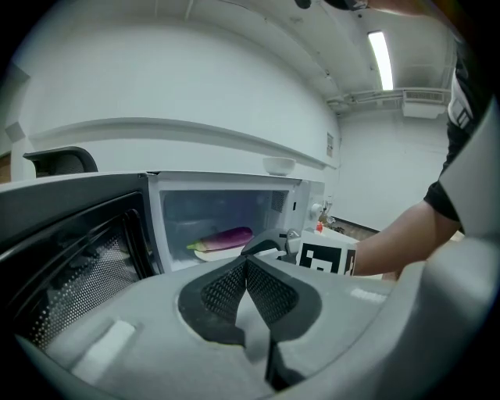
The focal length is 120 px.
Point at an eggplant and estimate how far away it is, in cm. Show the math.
Position in the image: (237, 237)
Opposite edges: (186, 247), (252, 234)
Apparent size = sqrt((252 - 186)**2 + (247 - 234)**2) = 67 px
Actual size ~ 16.9 cm
Depth = focal length * actual size / apparent size = 120 * 16.9 / 67 = 30.3 cm
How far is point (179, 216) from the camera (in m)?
0.423
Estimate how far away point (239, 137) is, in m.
1.362
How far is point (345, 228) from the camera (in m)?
2.360
